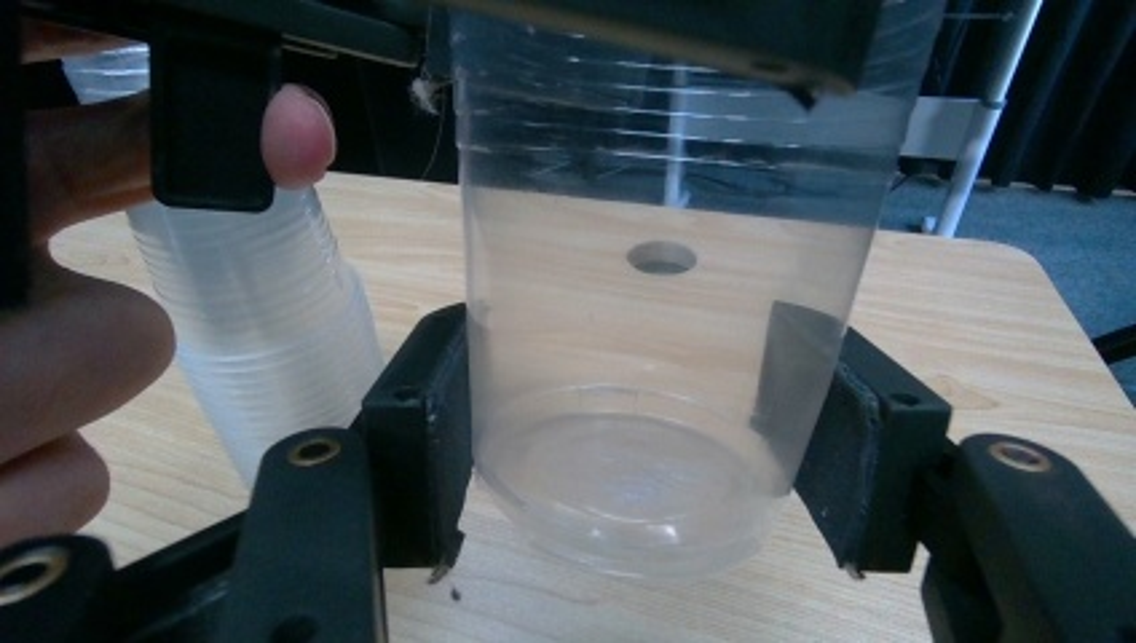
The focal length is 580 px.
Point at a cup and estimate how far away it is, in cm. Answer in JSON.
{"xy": [630, 242], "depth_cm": 6.2}
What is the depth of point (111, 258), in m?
0.448
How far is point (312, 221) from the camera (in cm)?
19.9
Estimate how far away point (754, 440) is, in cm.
7.4
